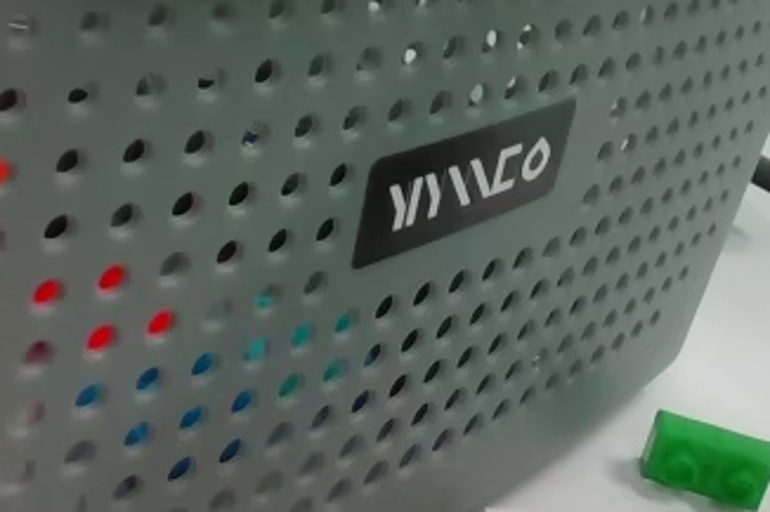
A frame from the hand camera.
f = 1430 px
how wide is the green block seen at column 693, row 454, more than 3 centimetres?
No

